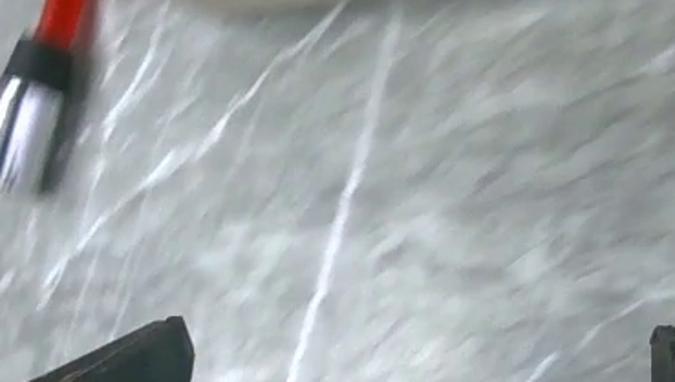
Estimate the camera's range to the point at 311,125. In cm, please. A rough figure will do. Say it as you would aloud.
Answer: twenty-nine centimetres
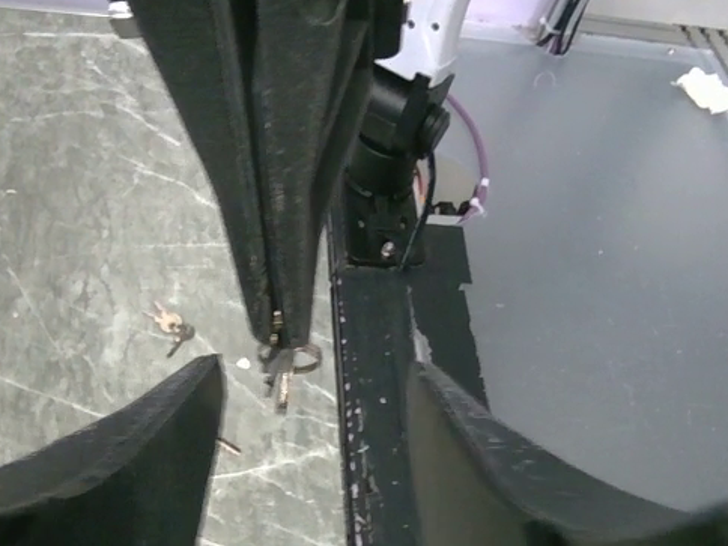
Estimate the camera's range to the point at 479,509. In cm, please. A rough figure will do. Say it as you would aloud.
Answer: eight centimetres
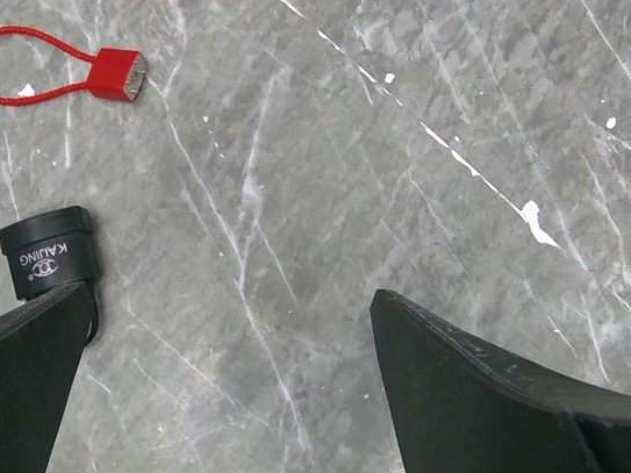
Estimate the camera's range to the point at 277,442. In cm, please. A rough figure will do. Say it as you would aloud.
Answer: thirty centimetres
